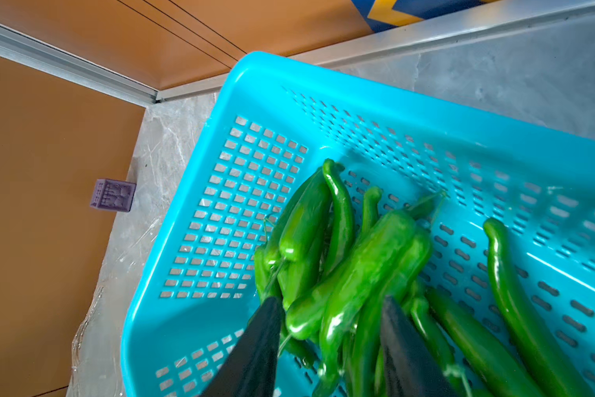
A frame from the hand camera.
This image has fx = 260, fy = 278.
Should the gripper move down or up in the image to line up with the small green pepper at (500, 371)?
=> down
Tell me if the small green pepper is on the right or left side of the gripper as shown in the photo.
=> right
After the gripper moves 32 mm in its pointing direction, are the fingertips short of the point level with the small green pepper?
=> no
